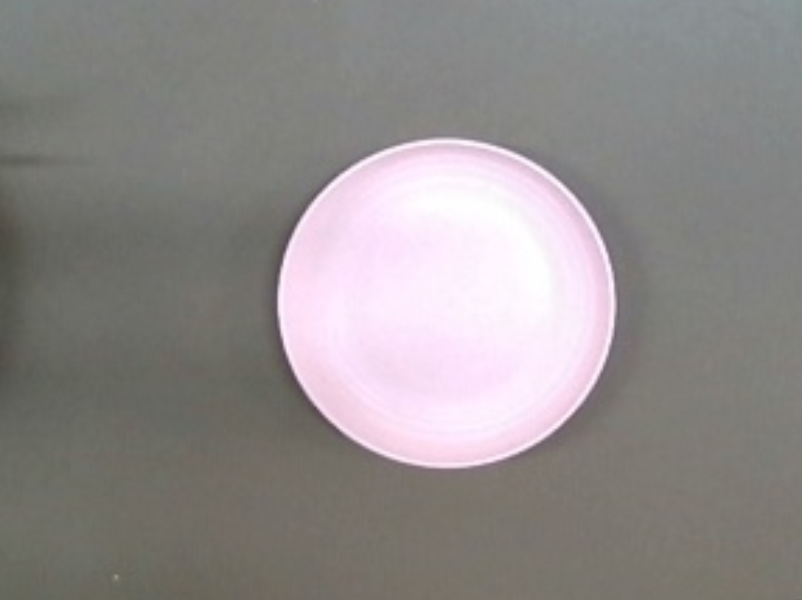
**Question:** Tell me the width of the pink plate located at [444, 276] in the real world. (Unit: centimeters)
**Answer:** 19.6 centimetres

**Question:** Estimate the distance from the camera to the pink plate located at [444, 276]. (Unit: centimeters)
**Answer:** 64.7 centimetres

